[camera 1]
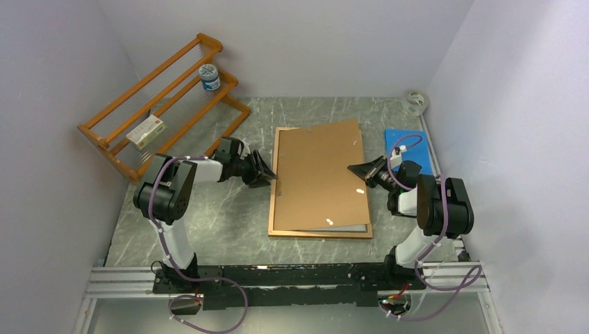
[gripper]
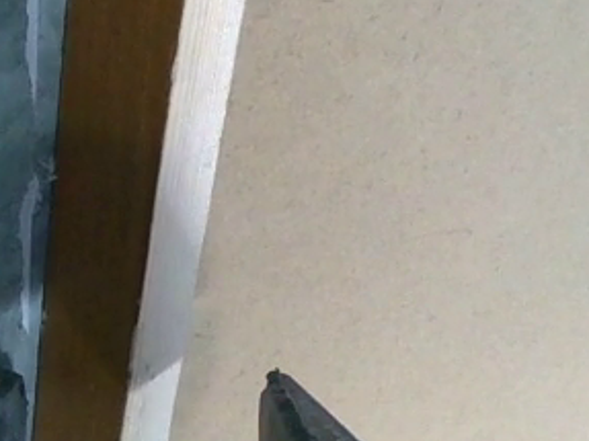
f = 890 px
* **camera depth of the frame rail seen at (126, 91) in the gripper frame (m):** 0.123
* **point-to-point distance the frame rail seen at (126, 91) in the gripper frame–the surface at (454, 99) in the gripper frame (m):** 0.082
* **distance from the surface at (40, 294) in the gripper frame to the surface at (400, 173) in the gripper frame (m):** 0.078
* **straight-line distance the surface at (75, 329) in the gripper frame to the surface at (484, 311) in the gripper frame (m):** 0.132
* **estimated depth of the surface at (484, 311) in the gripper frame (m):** 0.242
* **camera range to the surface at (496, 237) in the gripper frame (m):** 0.225
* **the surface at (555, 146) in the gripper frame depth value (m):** 0.223
